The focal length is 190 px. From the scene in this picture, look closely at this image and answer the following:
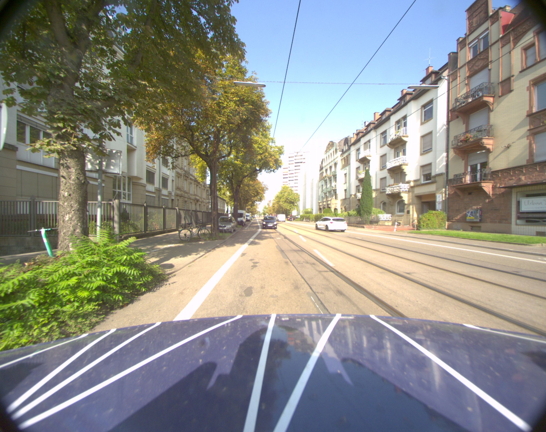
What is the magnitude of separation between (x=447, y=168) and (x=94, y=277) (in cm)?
2666

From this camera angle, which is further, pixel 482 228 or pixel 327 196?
pixel 327 196

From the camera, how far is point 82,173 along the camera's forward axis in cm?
1437

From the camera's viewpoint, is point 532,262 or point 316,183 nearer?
point 532,262

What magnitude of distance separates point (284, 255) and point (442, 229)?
1953cm

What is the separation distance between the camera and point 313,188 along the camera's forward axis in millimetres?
72565

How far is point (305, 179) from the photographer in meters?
79.0

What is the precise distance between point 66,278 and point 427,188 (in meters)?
27.6

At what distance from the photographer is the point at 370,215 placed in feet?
91.2

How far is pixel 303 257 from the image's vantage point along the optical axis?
24.4 ft

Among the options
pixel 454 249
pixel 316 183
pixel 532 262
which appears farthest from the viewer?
pixel 316 183

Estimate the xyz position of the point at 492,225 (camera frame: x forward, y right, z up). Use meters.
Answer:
(15.48, 17.67, -0.61)

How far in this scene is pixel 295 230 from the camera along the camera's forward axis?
19808mm

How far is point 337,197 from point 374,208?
18.7 meters

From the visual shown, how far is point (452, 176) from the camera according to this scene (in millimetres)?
18802

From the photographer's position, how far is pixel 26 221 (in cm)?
1063

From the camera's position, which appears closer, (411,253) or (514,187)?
(411,253)

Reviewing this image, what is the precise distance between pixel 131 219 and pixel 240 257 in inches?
295

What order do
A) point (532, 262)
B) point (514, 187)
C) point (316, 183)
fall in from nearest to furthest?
point (532, 262) < point (514, 187) < point (316, 183)

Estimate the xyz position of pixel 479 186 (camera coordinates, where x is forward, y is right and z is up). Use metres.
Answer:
(15.73, 16.88, 2.59)

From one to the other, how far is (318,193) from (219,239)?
56325 millimetres

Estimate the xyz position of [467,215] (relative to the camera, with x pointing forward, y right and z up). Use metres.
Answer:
(17.16, 17.28, 0.27)

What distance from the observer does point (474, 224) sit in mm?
16838
